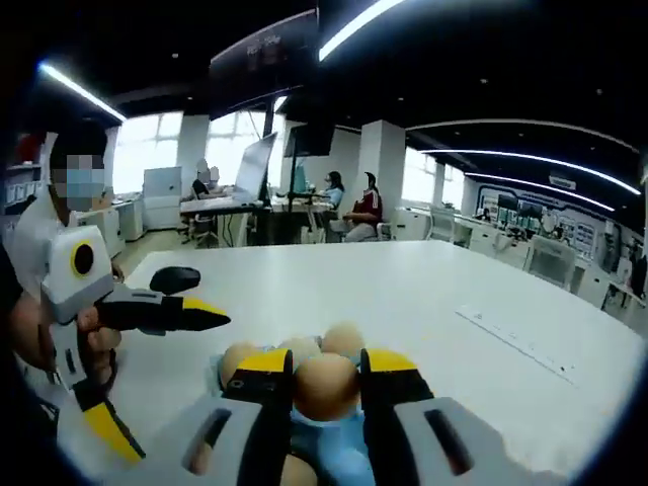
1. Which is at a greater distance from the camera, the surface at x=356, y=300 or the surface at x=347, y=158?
surface at x=347, y=158
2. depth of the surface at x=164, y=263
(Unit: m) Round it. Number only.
0.4
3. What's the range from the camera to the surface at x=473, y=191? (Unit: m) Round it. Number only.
5.2
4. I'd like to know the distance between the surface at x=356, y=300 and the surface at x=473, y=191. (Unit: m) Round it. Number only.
6.8
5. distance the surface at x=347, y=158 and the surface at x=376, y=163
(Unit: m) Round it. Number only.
1.0
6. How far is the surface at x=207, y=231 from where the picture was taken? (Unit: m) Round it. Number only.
3.0
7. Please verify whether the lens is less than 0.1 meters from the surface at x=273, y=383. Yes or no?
yes
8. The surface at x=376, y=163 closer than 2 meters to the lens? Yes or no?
no
